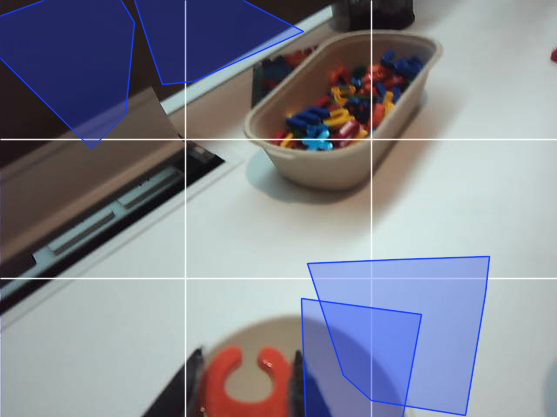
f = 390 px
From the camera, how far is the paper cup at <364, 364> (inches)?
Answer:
4.9 inches
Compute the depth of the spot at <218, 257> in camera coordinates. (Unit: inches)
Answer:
11.1 inches
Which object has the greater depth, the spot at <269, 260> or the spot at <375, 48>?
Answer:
the spot at <375, 48>
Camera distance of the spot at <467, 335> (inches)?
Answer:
8.0 inches
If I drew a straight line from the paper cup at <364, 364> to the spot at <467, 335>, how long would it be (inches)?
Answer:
4.1 inches
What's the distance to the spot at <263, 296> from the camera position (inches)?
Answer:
9.8 inches
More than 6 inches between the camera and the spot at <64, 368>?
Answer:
yes
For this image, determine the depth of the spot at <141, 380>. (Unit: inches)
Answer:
8.9 inches
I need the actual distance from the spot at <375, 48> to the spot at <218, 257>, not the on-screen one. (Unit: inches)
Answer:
9.8 inches
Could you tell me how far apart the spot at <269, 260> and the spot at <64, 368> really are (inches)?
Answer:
5.6 inches
